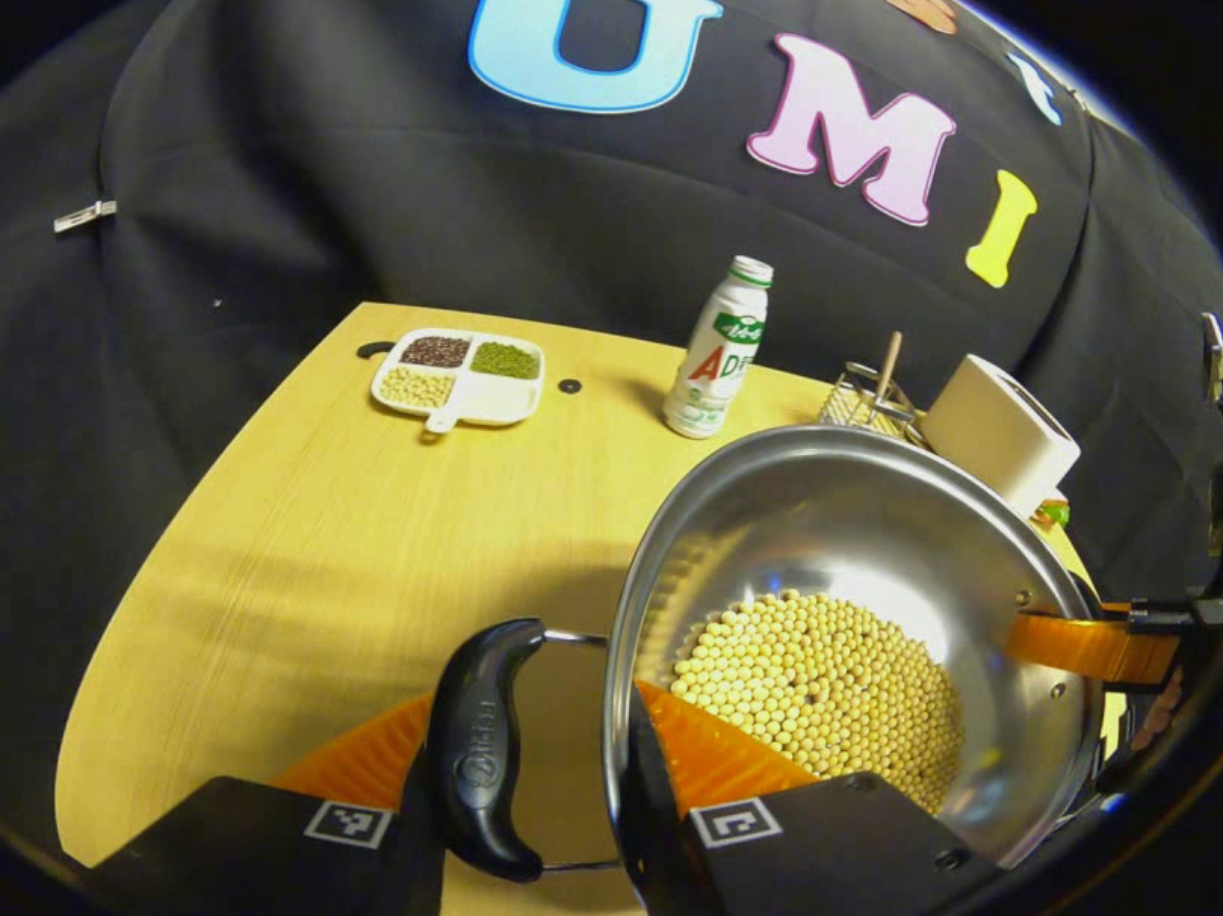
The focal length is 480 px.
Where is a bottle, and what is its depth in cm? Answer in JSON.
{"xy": [727, 331], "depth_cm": 39.2}
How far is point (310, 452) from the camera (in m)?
0.370
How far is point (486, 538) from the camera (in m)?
0.336
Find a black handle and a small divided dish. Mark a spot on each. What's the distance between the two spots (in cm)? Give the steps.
Black handle: pixel (472, 714), depth ≈ 9.6 cm
Small divided dish: pixel (486, 399), depth ≈ 44.0 cm
Gap across the image ≈ 14.3 cm
Depth gap = 44.0 - 9.6 = 34.4 cm
Distance = sqrt(gap across the image^2 + depth gap^2) = sqrt(14.3^2 + 34.4^2) = 37.3 cm
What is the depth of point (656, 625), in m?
0.170
